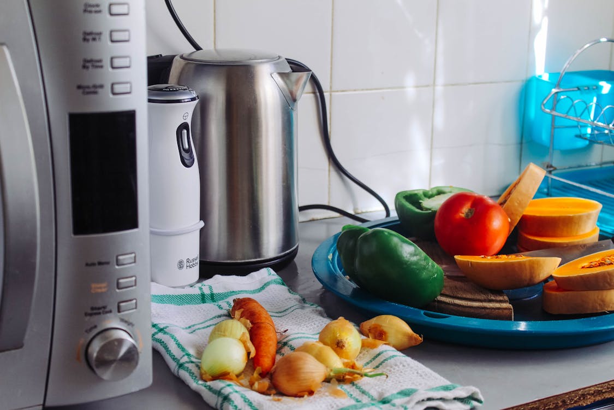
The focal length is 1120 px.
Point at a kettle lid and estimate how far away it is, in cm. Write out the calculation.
Pixel: (230, 56)
Edge pixels: (181, 56), (278, 56)
Span in pixels = 278 − 181 = 97 px
Actual span ≈ 10.2 cm
Depth = focal length × actual span ÷ span in pixels = 1120 × 10.2 ÷ 97 = 117.8 cm
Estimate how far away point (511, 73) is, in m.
1.528
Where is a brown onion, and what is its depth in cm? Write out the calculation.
Pixel: (298, 374)
Edge pixels: (270, 376), (328, 372)
Span in pixels = √((328 − 270)² + (376 − 372)²) = 58 px
Actual span ≈ 4.9 cm
Depth = focal length × actual span ÷ span in pixels = 1120 × 4.9 ÷ 58 = 94.6 cm
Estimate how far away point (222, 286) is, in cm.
114.8
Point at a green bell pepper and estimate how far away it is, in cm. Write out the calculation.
Pixel: (391, 266)
Edge pixels: (338, 238), (440, 292)
Span in pixels = √((440 − 338)² + (292 − 238)²) = 115 px
Actual span ≈ 11.2 cm
Depth = focal length × actual span ÷ span in pixels = 1120 × 11.2 ÷ 115 = 109.1 cm
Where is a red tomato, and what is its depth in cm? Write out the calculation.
Pixel: (471, 225)
Edge pixels: (435, 221), (509, 229)
Span in pixels = √((509 − 435)² + (229 − 221)²) = 74 px
Actual span ≈ 8.1 cm
Depth = focal length × actual span ÷ span in pixels = 1120 × 8.1 ÷ 74 = 122.6 cm
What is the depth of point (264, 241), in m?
1.199
